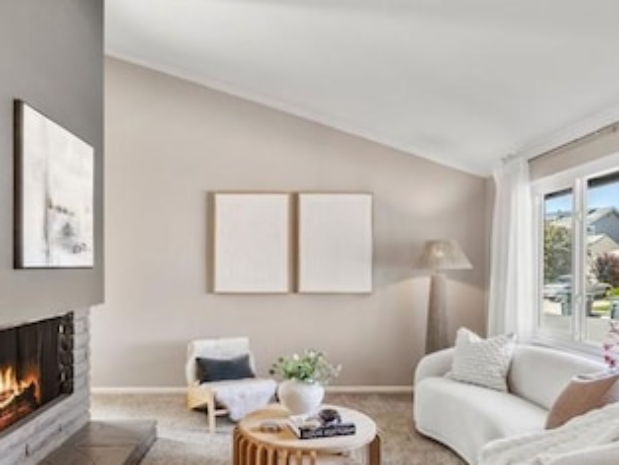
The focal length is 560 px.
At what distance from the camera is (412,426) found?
170 inches

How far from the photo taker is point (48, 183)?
2.92 metres

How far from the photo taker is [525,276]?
4.90 meters

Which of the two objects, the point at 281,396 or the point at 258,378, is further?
the point at 258,378

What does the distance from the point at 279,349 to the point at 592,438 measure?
3.33 meters

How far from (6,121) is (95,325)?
3145mm

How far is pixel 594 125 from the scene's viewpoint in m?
4.04

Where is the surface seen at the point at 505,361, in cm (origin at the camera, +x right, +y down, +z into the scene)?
(141, 94, 411)

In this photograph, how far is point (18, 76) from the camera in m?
2.67

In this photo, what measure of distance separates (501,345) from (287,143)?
8.84 feet

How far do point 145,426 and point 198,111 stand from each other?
3.02 metres

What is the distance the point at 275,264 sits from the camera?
5.41m

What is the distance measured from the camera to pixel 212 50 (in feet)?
15.0

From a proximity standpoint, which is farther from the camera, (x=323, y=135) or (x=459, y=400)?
(x=323, y=135)

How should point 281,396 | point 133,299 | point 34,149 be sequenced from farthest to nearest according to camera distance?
point 133,299, point 281,396, point 34,149

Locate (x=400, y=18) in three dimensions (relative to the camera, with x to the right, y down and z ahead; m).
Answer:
(0.52, -1.22, 3.35)

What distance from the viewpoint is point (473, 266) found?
18.7 ft

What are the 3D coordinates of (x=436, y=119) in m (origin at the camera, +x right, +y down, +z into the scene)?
(1.05, -0.93, 4.83)

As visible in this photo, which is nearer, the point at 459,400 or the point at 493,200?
the point at 459,400

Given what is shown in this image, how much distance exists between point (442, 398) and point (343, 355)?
1.66m

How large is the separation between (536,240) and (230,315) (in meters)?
2.88

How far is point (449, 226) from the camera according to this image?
5668 millimetres

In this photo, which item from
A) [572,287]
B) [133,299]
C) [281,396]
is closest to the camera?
[281,396]
